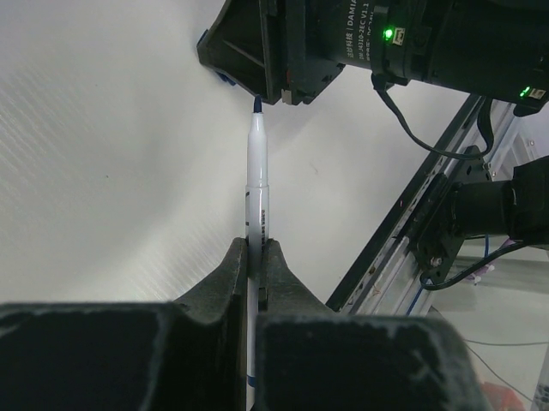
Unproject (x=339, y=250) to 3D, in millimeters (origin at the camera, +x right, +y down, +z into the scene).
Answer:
(61, 40, 313)

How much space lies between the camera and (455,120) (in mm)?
448

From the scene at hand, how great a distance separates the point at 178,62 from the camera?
0.767 feet

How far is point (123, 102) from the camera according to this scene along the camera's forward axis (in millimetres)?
212

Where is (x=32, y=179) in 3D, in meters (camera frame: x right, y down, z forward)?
(-0.133, -0.016, 0.183)

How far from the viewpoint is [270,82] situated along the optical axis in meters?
0.19

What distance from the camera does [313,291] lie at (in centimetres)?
29.3

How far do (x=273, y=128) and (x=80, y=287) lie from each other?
0.587 feet

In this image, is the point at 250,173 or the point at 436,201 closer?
the point at 250,173

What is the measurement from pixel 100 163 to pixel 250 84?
10.5cm

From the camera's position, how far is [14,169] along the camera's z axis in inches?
7.02

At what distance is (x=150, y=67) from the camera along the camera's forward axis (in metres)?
0.22

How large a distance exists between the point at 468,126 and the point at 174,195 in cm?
42.8

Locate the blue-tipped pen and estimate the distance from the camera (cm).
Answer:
[257, 171], 13.3 cm

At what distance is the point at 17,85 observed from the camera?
7.14 inches

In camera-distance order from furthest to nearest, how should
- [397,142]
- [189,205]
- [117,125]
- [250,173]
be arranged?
[397,142] → [189,205] → [117,125] → [250,173]

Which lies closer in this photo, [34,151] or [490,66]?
[490,66]

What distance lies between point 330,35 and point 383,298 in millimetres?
267
